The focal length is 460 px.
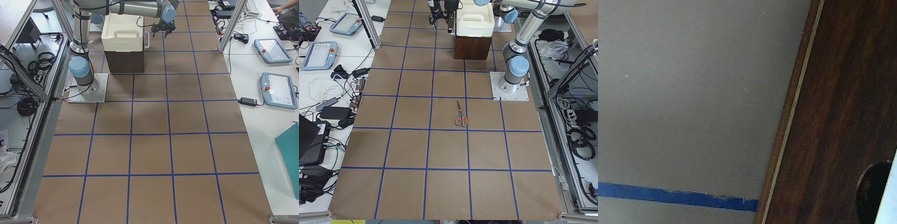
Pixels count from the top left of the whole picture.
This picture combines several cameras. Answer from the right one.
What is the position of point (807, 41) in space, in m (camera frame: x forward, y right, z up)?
(0.320, 0.041, 0.049)

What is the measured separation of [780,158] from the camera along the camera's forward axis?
33.0cm

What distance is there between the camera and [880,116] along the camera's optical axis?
0.247 m

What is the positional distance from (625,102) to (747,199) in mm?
119

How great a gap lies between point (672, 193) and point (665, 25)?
11.7 centimetres

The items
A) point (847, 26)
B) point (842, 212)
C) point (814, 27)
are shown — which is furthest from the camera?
point (814, 27)

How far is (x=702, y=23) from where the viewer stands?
29.7cm

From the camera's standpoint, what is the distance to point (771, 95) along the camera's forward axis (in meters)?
0.331

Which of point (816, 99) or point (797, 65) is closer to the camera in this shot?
point (816, 99)

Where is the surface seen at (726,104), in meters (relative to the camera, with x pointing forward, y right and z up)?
(0.319, -0.015, 0.006)

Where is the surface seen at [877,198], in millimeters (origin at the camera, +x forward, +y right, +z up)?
(241, 65, -43)

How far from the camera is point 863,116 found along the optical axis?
259mm

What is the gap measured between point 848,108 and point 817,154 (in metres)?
0.038

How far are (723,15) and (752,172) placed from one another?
0.117 m

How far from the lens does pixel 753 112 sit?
12.95 inches

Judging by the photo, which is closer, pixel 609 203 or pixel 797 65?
pixel 609 203

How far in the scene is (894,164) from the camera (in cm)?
18.1

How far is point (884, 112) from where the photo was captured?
0.803ft

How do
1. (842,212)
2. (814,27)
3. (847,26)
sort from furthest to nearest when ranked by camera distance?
1. (814,27)
2. (847,26)
3. (842,212)

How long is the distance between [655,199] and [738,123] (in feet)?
0.258

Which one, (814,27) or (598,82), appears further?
(814,27)

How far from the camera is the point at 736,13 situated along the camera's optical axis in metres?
0.305

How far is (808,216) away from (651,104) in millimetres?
122
